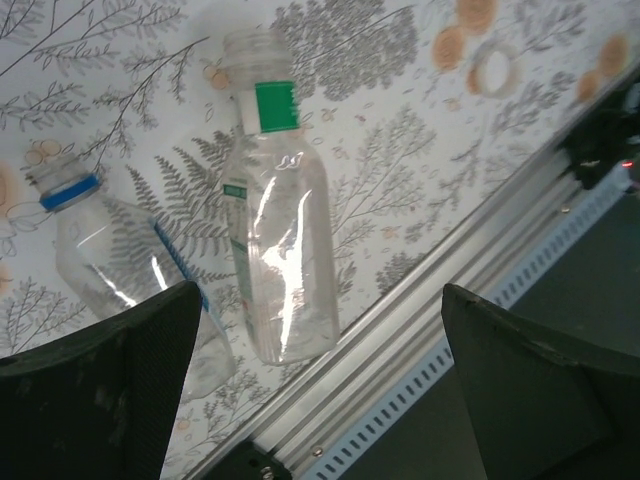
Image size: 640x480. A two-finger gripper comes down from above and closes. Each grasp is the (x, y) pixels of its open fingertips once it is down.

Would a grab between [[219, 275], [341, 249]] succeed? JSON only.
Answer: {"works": true}

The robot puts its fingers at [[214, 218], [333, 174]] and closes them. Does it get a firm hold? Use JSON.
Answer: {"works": true}

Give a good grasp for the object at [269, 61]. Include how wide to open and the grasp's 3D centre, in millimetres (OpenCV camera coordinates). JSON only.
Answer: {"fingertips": [[213, 212], [335, 193]], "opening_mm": 84, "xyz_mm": [-25, -25, 257]}

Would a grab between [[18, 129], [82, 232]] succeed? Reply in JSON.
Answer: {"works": true}

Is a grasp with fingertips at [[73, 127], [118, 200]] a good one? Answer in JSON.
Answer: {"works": false, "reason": "blocked"}

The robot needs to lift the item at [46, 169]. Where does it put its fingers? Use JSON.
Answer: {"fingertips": [[44, 139], [94, 211]]}

